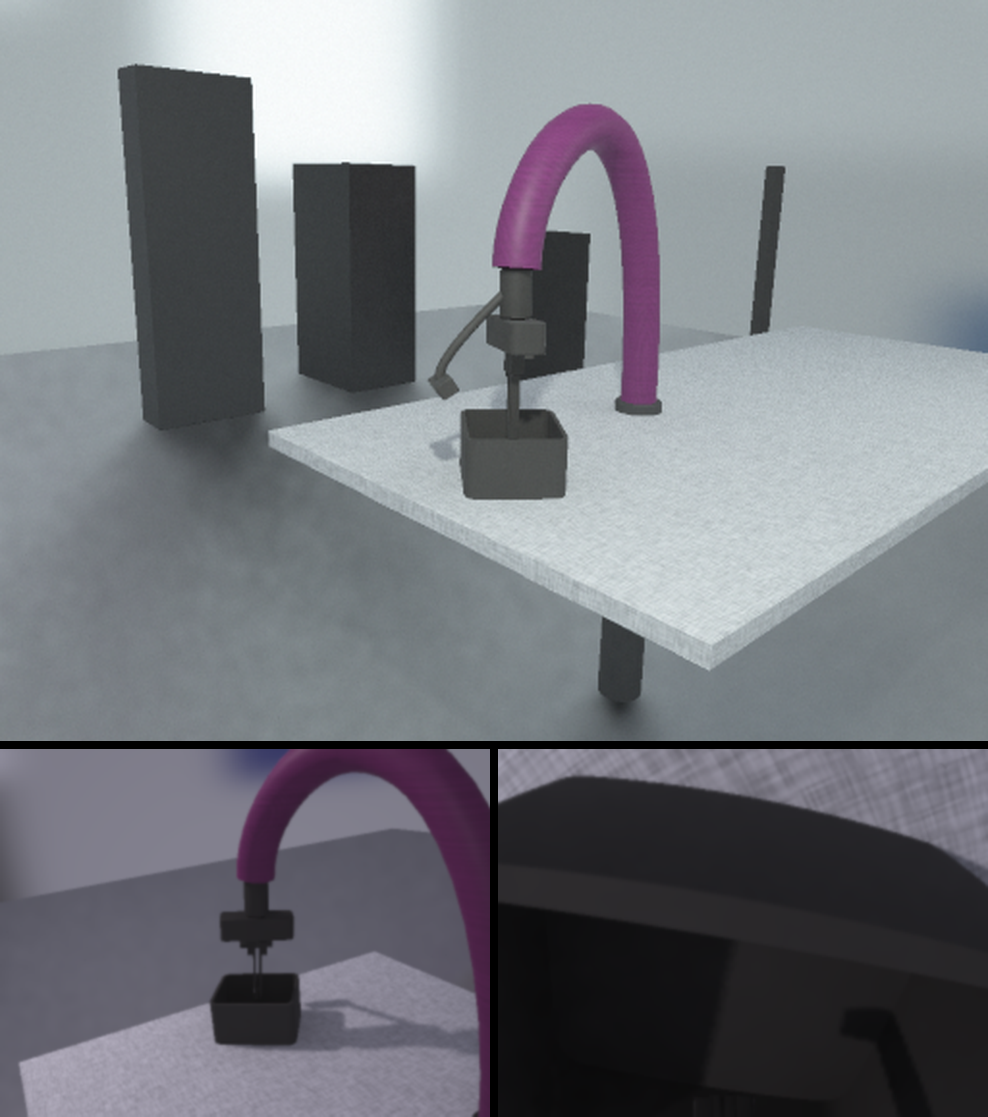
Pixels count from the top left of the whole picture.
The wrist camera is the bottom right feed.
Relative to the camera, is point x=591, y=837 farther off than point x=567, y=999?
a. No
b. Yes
a
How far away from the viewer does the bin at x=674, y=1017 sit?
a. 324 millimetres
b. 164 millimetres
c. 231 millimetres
b
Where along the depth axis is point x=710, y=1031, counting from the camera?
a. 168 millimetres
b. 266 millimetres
a
